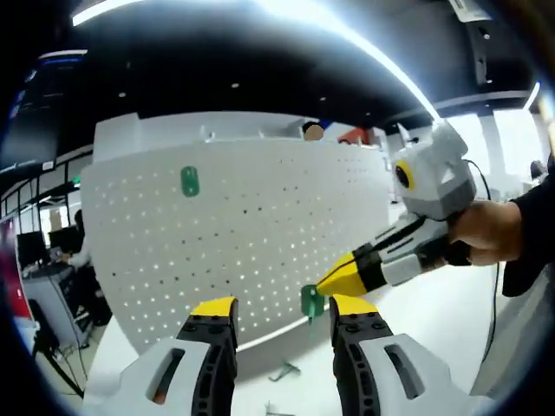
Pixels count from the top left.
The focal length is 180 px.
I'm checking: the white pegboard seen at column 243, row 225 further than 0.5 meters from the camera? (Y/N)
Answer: N
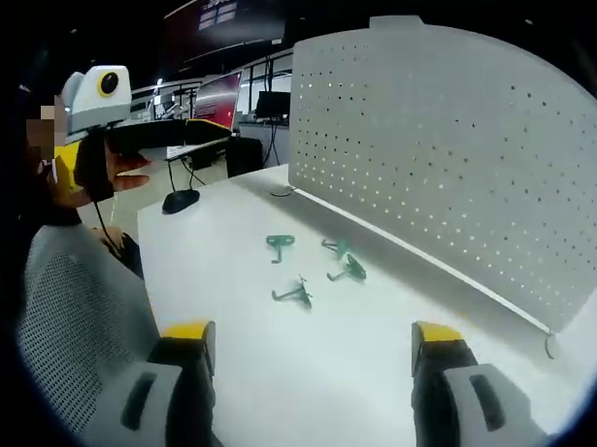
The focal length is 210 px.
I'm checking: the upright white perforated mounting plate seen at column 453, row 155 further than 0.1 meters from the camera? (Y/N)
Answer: Y
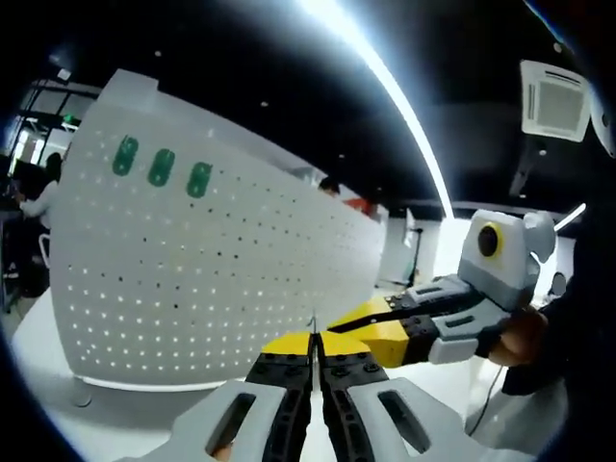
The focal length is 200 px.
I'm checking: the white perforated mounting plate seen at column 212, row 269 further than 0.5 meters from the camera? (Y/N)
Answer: N
